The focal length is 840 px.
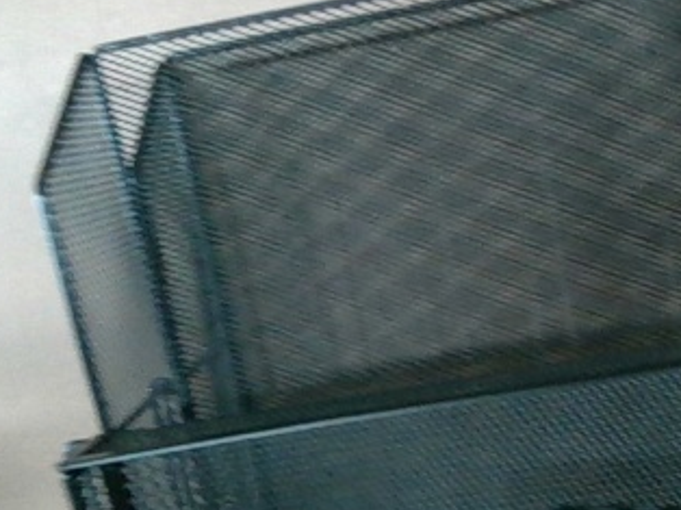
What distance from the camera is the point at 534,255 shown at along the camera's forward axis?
0.391 m

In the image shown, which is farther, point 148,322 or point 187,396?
point 187,396

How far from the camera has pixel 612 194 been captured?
0.380 metres

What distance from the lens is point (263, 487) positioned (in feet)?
1.397

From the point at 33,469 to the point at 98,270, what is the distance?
19.2cm

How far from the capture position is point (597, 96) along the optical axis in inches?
14.71

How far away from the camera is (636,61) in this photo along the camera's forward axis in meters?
0.368

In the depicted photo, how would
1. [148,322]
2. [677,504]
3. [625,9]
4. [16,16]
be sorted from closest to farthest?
[148,322] → [625,9] → [677,504] → [16,16]

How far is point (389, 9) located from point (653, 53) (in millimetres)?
121

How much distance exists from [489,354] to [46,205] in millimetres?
212

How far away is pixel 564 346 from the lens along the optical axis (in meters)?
0.395

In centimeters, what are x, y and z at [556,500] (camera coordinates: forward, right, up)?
(40.1, 10.7, -12.1)

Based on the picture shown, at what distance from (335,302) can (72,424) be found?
0.152 m

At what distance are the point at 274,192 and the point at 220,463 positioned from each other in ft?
0.418

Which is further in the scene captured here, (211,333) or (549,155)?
(211,333)

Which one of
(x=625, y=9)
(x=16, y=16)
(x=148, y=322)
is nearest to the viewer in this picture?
(x=148, y=322)

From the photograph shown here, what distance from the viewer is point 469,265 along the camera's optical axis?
0.398 meters

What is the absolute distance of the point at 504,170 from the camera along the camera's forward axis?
1.271 ft

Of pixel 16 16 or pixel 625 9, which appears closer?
pixel 625 9

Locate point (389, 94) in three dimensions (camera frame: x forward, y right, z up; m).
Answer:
(0.391, 0.023, 0.074)

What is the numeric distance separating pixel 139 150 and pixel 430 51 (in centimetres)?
13.5

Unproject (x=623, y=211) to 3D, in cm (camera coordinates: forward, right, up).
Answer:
(38.0, 13.3, 2.0)

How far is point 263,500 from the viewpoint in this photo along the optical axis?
42.5 centimetres
